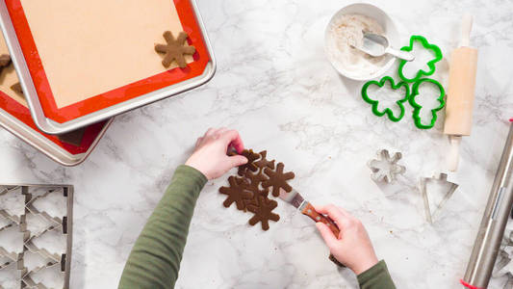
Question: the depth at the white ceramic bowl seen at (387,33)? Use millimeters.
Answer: 847 millimeters

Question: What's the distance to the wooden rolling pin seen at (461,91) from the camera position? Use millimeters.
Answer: 849 millimeters

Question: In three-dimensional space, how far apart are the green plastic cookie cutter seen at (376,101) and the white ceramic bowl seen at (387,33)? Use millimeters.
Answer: 125 millimeters

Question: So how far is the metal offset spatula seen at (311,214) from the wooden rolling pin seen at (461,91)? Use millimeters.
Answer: 354 millimeters

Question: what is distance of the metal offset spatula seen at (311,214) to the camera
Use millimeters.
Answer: 828 millimeters

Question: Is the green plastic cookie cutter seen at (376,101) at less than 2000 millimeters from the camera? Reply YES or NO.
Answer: YES

